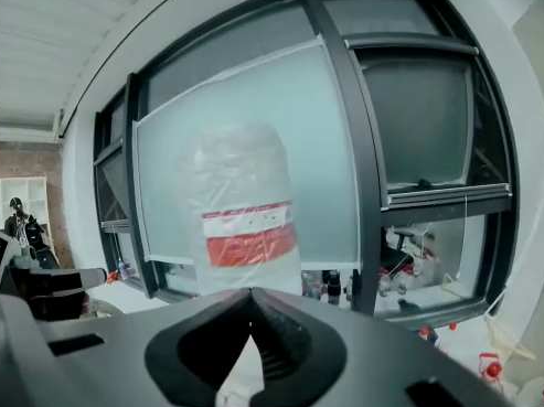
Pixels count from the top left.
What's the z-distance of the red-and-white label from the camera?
The distance from the camera to the red-and-white label is 27.4 cm.
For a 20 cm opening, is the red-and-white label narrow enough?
yes
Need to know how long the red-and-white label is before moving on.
At full length, the red-and-white label measures close to 16.7 cm.
